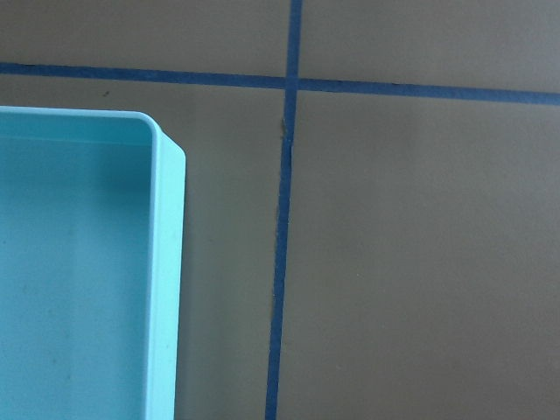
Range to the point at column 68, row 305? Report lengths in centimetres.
Roughly 35.8cm
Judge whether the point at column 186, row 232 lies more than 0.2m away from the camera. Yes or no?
Yes
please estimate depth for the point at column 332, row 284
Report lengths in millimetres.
Roughly 357mm
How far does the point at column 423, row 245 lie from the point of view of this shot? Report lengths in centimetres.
Roughly 35.3cm
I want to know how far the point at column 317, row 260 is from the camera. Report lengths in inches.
Roughly 14.0in
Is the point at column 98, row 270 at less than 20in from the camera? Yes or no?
Yes
